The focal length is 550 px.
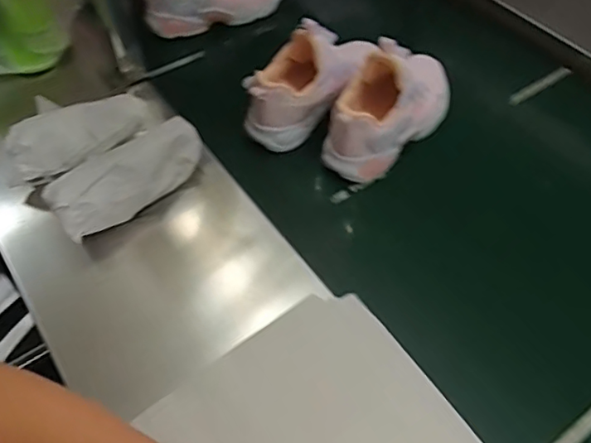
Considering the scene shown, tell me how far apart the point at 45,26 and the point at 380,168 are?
455 mm

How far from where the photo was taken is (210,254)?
1164mm

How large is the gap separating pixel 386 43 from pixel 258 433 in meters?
0.403

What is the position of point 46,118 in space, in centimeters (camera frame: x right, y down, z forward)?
(-25.6, -10.6, 56.0)

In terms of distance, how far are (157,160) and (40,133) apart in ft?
0.396

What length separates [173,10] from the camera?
76.2cm

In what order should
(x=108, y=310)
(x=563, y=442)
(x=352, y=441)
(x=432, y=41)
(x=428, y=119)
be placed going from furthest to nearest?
(x=108, y=310) > (x=432, y=41) > (x=428, y=119) > (x=563, y=442) > (x=352, y=441)

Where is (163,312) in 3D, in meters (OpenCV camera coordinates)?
(-0.280, 0.194, 1.164)

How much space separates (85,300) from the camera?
1.069m

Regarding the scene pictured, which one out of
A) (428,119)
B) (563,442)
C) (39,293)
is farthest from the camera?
(39,293)

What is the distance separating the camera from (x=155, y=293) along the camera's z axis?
3.796 ft

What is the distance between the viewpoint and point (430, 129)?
0.669m

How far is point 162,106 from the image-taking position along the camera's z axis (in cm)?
74.2

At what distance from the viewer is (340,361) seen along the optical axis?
42.6 cm

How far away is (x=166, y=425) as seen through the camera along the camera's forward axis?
1.232ft

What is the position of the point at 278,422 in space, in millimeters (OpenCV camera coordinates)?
(-12, 143, 390)

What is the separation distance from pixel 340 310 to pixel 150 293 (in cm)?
79.5

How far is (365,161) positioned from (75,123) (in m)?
0.307

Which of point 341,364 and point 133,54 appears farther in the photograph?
point 133,54

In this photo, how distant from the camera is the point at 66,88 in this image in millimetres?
717

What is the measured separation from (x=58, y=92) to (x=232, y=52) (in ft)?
0.818

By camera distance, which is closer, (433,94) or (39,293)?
(433,94)

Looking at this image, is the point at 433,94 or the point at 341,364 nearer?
the point at 341,364
